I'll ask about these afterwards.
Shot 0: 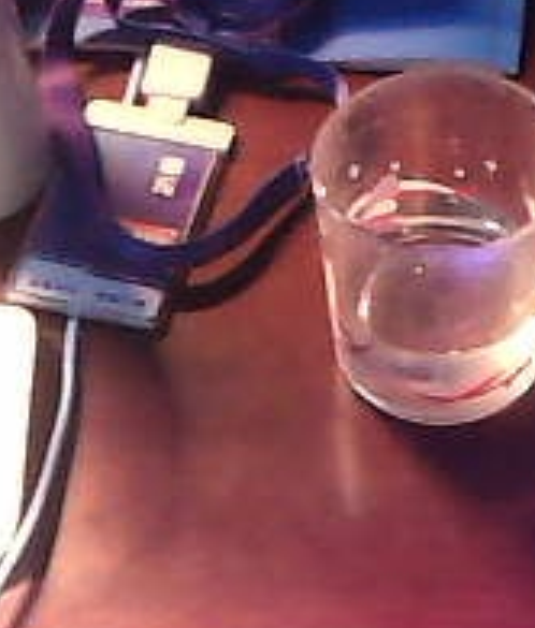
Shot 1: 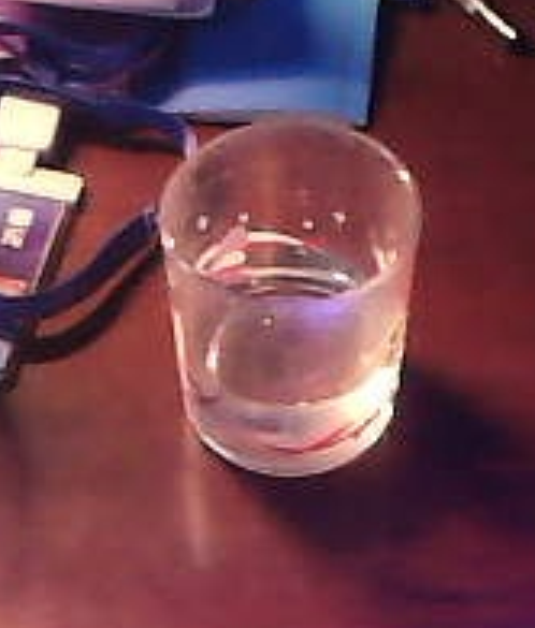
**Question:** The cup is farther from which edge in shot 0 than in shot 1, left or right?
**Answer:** left

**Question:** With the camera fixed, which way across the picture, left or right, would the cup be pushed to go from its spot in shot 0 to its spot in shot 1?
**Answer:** left

